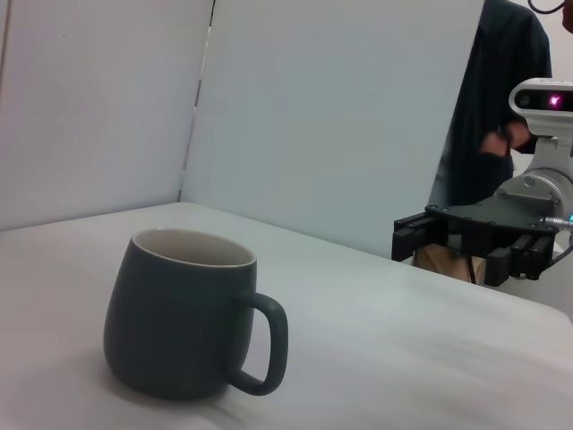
width across the cup ... 111mm
